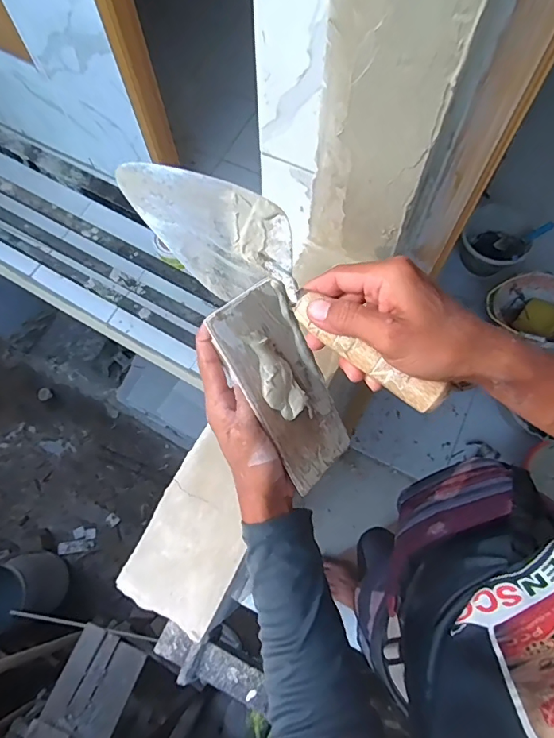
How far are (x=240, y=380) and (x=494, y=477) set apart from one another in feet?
1.33

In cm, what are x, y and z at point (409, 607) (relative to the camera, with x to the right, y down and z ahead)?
(15.4, 27.6, 52.6)

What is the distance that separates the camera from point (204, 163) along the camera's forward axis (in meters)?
2.18

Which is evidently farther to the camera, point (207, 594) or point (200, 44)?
point (200, 44)

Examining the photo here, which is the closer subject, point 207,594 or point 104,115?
point 207,594

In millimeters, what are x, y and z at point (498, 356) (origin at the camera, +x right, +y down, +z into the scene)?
(148, -8, 308)

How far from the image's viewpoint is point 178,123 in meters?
2.11

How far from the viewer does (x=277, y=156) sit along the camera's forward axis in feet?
1.90

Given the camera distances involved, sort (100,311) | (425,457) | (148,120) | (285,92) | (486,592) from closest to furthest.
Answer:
(486,592)
(285,92)
(425,457)
(148,120)
(100,311)

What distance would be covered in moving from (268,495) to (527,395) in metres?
0.21

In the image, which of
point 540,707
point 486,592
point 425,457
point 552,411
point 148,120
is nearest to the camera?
point 540,707

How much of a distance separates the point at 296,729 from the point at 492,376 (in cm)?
31.2

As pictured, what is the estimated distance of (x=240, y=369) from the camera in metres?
0.37

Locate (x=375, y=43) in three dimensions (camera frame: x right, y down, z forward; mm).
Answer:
(71, -235, 341)

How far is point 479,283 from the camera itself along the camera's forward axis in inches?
64.69

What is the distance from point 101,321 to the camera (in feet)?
6.10

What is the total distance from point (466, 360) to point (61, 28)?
174.6 centimetres

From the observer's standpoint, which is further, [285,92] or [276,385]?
[285,92]

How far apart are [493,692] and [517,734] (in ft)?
0.14

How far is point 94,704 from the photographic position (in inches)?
88.78

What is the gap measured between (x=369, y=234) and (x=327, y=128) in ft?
0.42

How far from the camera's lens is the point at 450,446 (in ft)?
4.81

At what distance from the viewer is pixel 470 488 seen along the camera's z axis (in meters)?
0.59
